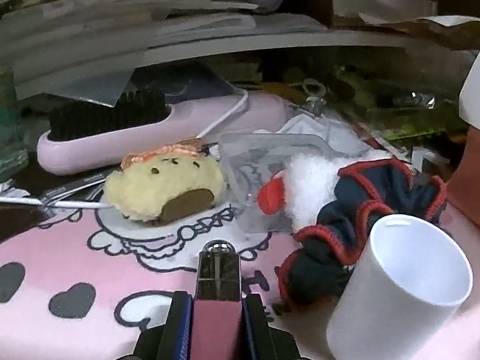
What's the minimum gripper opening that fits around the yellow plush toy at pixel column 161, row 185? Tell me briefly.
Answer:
Just about 38 mm.
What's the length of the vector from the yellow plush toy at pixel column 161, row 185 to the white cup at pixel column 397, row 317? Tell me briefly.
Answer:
Approximately 120 mm.
